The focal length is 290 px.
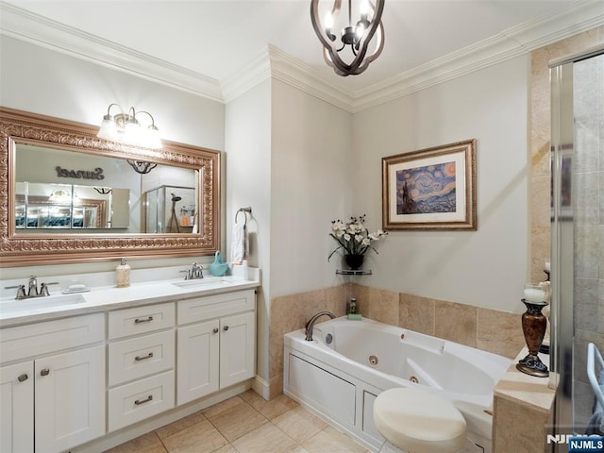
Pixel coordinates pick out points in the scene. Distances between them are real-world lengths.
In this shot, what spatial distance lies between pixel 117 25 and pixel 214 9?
0.71 m

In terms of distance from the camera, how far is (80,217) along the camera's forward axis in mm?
2119

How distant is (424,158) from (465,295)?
1.16 m

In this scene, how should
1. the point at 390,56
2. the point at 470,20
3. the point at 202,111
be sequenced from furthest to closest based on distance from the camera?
the point at 202,111 → the point at 390,56 → the point at 470,20

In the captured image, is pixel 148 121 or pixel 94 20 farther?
pixel 148 121

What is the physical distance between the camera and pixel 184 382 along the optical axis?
2020 millimetres

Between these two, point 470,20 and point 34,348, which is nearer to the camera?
point 34,348

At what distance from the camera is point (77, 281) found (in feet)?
6.76

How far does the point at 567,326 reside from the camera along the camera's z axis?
4.04 feet

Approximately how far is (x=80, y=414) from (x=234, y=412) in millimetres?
971

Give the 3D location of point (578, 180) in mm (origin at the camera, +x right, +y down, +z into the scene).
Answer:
(1266, -209, 1319)

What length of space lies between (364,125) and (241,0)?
158 cm

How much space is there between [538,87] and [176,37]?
8.29 feet

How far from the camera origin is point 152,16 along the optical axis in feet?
6.19

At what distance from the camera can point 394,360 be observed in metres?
2.41

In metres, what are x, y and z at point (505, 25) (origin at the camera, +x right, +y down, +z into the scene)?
(1.35, -1.34, 1.92)

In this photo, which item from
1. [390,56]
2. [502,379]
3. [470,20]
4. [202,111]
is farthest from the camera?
[202,111]

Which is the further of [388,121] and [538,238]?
[388,121]

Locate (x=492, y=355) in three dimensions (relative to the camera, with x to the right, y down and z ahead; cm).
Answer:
(134, 91, 204)

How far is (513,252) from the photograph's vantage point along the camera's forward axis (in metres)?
2.00

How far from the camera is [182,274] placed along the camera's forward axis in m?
2.57

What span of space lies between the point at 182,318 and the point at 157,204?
1044 mm

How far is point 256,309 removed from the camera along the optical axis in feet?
7.95
